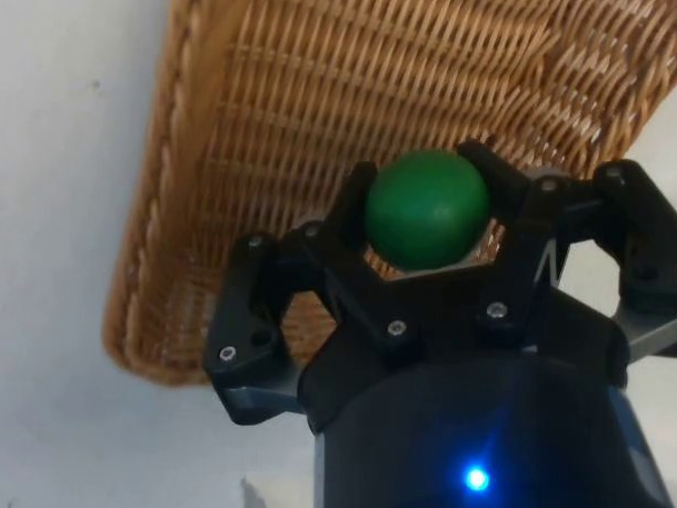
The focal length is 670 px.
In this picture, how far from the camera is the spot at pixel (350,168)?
approximately 31.7 centimetres
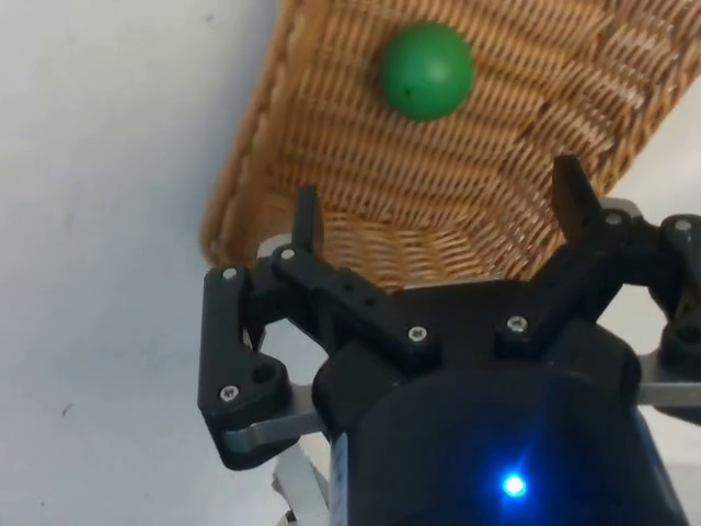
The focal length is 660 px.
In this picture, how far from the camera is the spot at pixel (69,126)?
approximately 34.6 centimetres
